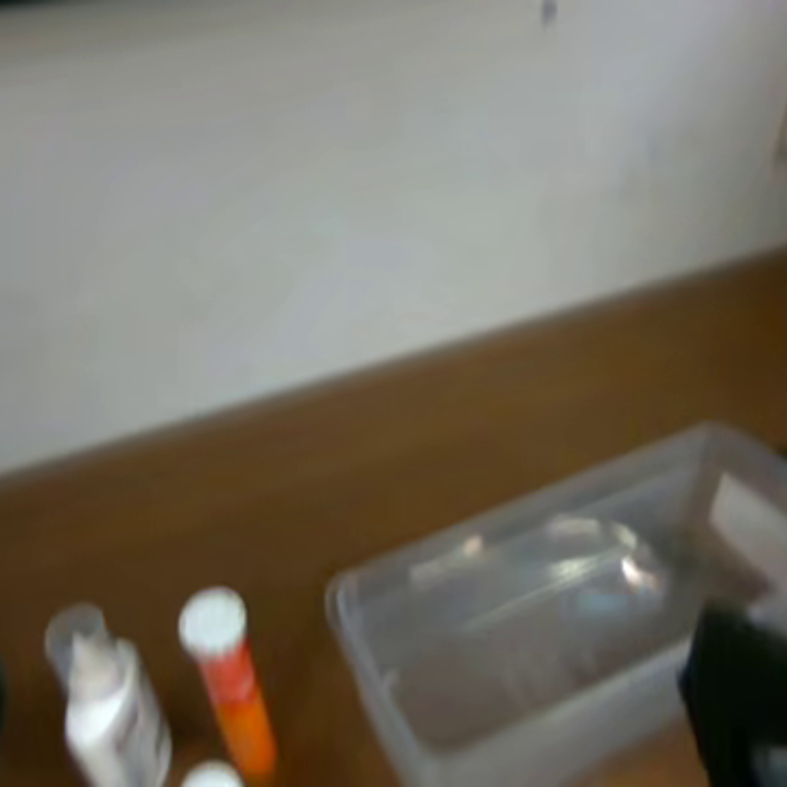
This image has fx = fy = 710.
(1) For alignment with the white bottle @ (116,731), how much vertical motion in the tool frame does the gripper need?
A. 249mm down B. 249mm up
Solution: A
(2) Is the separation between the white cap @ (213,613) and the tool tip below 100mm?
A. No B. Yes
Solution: A
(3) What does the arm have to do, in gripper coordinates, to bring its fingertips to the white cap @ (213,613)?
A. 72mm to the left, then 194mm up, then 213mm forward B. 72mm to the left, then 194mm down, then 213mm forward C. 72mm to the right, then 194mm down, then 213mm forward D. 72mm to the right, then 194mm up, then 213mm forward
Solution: B
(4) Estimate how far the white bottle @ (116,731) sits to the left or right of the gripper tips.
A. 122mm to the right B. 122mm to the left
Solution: B
